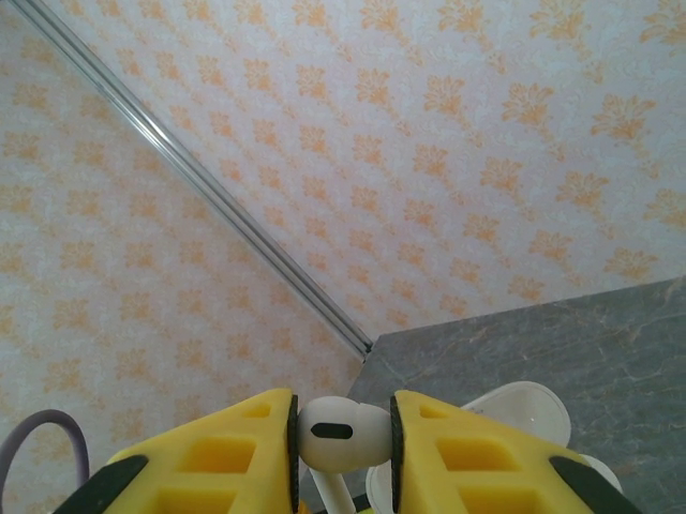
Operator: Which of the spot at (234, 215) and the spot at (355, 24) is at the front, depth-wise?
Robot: The spot at (355, 24).
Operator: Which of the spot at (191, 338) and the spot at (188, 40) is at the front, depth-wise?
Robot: The spot at (188, 40).
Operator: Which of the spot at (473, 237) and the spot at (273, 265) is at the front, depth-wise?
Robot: The spot at (473, 237).
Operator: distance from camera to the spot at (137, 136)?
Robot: 31 inches.
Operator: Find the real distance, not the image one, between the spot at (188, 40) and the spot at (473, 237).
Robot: 21 inches.
